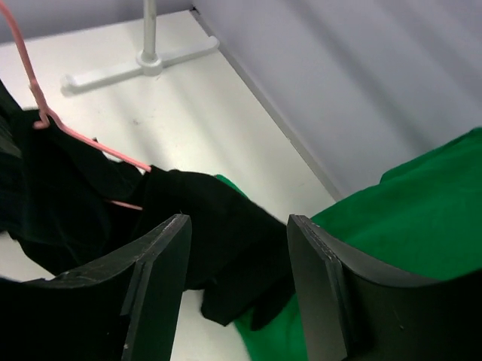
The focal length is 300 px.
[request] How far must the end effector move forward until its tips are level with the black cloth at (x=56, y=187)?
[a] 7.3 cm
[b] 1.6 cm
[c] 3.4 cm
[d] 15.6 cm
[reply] a
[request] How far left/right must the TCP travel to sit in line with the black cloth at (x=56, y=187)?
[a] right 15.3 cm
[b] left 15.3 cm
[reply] b
